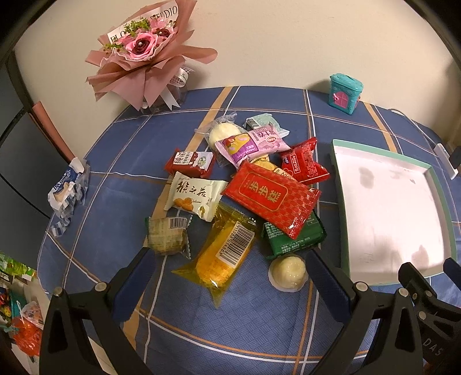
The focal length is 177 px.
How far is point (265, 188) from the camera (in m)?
0.205
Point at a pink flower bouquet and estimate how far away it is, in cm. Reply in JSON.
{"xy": [143, 57], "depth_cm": 24.7}
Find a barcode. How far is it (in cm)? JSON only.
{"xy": [222, 254], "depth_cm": 17.5}
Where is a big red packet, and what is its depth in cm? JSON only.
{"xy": [273, 197], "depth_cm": 19.7}
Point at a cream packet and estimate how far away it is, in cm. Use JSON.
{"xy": [194, 199], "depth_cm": 24.3}
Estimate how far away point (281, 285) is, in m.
0.168
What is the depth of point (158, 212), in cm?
26.1
